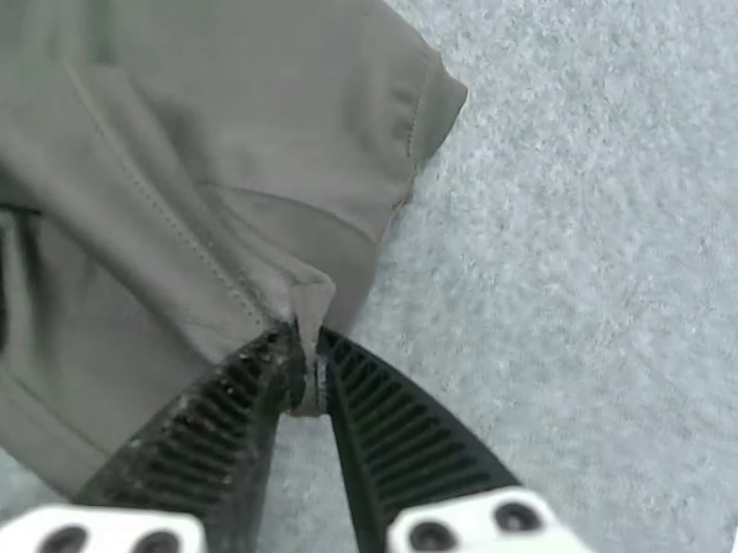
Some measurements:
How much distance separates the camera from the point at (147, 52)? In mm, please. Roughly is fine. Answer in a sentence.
The point at (147, 52) appears at a camera distance of 191 millimeters.
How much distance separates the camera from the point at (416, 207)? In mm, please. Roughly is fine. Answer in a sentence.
The point at (416, 207) appears at a camera distance of 261 millimeters.
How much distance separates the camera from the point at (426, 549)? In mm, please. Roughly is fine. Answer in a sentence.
The point at (426, 549) appears at a camera distance of 76 millimeters.
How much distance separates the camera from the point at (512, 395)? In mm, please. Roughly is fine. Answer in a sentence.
The point at (512, 395) appears at a camera distance of 291 millimeters.
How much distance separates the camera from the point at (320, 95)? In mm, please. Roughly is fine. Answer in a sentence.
The point at (320, 95) appears at a camera distance of 218 millimeters.
